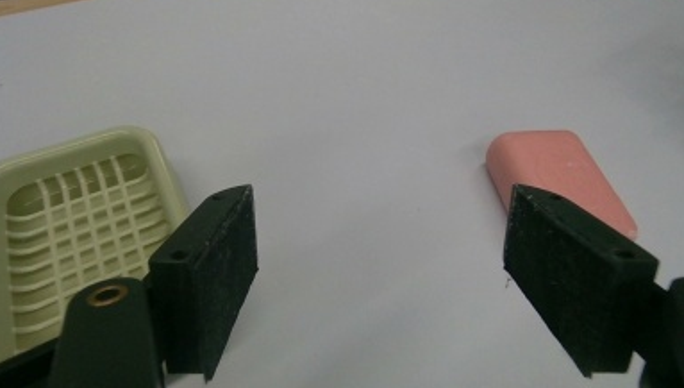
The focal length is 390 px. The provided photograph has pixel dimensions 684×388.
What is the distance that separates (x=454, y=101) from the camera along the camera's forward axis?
281 mm

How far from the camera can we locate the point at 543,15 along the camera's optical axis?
35.9 cm

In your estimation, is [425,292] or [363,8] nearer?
[425,292]

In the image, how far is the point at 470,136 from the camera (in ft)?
0.86

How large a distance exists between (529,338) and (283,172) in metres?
0.16

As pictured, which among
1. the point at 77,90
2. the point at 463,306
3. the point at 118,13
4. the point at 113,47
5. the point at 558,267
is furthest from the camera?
the point at 118,13

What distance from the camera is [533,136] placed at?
0.23m

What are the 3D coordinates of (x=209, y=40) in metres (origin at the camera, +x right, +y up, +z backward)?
(-0.105, 0.122, -0.305)

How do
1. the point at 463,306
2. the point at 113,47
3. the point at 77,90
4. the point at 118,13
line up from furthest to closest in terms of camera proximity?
1. the point at 118,13
2. the point at 113,47
3. the point at 77,90
4. the point at 463,306

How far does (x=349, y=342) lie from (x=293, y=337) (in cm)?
2.6

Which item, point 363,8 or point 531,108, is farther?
point 363,8

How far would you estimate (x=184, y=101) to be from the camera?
26.4 cm

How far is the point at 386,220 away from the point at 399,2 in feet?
0.77

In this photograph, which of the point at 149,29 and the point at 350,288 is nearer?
the point at 350,288

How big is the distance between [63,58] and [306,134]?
0.19 metres

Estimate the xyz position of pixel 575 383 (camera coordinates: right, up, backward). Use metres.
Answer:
(0.106, -0.086, -0.175)

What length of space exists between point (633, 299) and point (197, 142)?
0.23 meters

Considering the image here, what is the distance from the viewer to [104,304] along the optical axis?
0.210 feet

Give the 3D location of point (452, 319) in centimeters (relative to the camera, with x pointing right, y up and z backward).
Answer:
(5.4, -6.1, -18.9)

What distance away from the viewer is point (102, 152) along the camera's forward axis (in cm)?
20.3

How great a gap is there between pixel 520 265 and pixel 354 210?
132 millimetres

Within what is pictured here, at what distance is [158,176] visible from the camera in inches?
7.43

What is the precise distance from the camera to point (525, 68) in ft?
1.01
